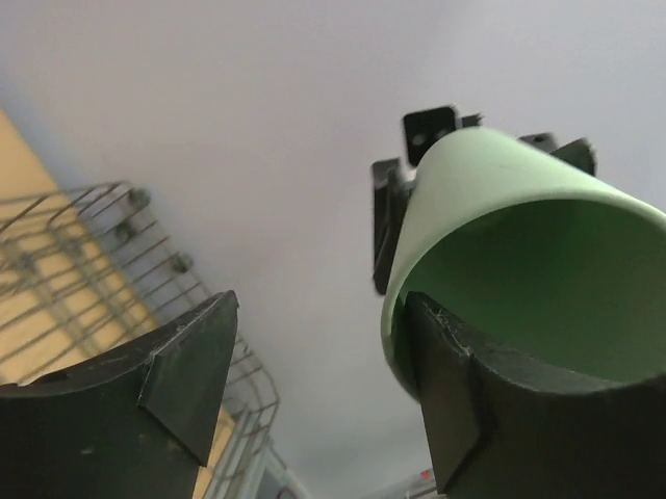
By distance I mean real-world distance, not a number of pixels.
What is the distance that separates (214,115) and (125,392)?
58.9 cm

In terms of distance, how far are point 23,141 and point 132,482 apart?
0.692 m

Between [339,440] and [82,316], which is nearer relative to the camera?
[82,316]

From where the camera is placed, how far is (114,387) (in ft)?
0.233

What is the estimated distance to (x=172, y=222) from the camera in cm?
64.8

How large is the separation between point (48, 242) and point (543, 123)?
0.689 m

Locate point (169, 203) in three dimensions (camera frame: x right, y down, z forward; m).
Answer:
(-0.263, -0.082, 0.640)

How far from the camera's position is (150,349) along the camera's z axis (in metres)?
0.092

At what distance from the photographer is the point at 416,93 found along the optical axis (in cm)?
56.2

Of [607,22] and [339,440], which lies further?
[339,440]

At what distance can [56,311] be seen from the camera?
19.52 inches

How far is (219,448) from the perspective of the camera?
627 mm

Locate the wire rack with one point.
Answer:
(83, 260)

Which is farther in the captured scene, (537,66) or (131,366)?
(537,66)

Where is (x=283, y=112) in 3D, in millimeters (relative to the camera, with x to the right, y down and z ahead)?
(-76, -206, 586)

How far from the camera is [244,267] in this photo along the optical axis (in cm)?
66.1

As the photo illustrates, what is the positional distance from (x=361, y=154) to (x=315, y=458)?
562mm

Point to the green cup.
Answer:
(520, 260)

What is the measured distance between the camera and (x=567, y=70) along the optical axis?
0.536 metres
